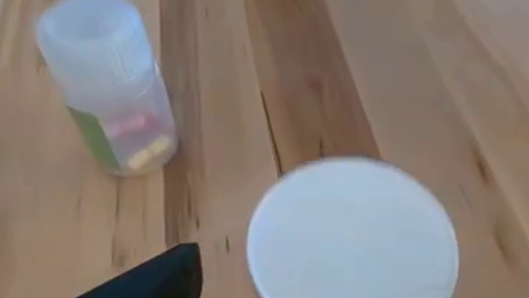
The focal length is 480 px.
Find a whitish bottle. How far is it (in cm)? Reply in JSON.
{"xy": [112, 81], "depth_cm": 15.1}
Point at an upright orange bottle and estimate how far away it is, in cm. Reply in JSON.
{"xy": [351, 260], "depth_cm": 9.9}
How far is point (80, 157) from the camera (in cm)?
19.3
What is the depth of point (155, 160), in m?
0.187
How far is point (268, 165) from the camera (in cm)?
19.5
